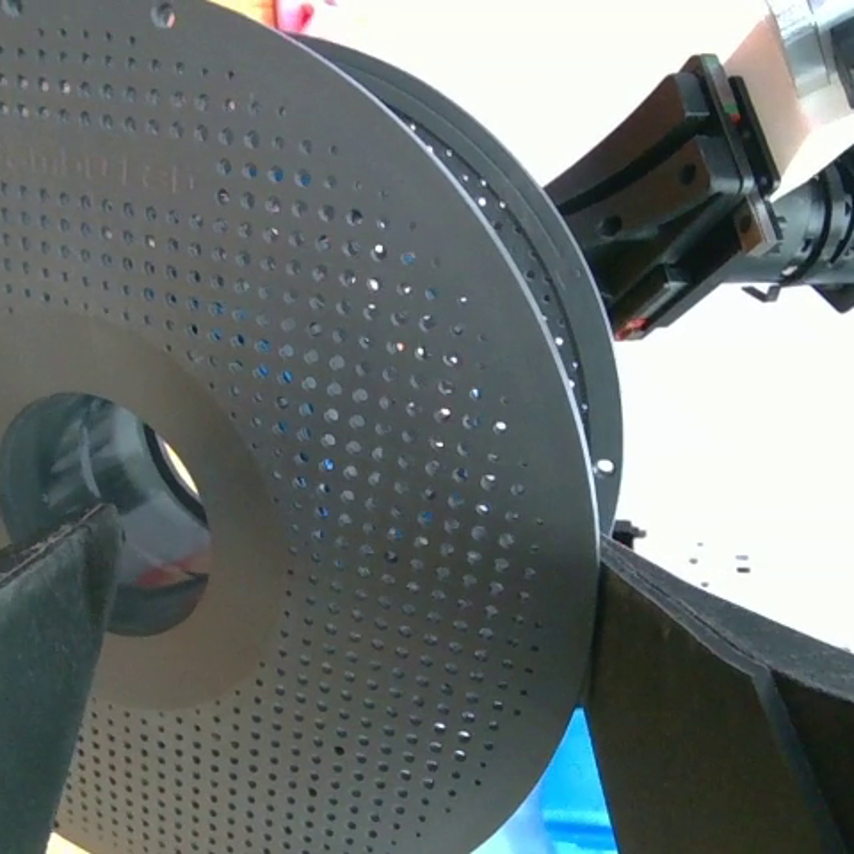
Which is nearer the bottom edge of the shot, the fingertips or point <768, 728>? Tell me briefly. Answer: Point <768, 728> is closer to the bottom edge than the fingertips.
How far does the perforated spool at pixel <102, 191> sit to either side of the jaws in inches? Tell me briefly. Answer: From here, 1.6 inches left.
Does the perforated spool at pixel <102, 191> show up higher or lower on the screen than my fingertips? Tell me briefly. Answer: The perforated spool at pixel <102, 191> is higher in the image.
